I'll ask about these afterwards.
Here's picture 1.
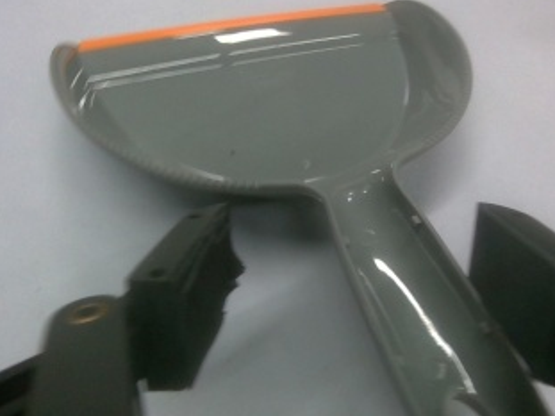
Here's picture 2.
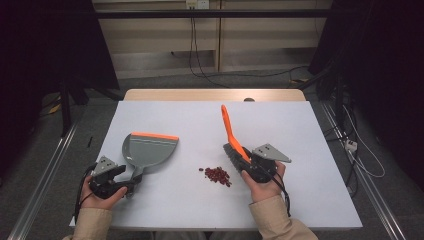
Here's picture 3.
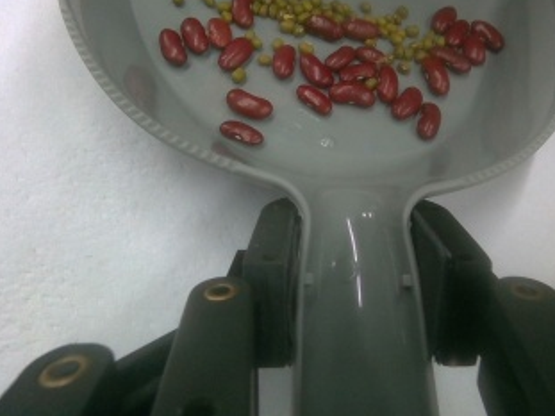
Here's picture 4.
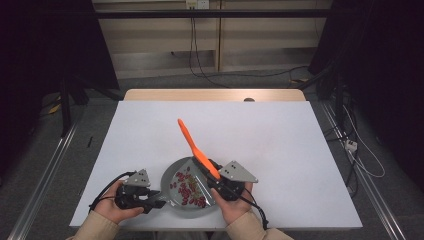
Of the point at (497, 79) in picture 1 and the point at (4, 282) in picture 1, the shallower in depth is the point at (4, 282) in picture 1.
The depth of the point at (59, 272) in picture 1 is 14.3 cm.
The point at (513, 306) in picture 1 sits 7.7 cm from the camera.
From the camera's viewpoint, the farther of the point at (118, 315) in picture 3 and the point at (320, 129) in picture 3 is the point at (320, 129) in picture 3.
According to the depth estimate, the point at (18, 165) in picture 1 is 17.2 cm from the camera.
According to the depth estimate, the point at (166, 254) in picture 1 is 7.7 cm from the camera.
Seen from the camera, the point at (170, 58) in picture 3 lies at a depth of 13.5 cm.
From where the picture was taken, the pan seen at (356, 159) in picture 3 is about 13.1 cm away.
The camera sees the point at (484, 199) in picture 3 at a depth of 13.9 cm.
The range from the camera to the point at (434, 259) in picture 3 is 7.5 cm.
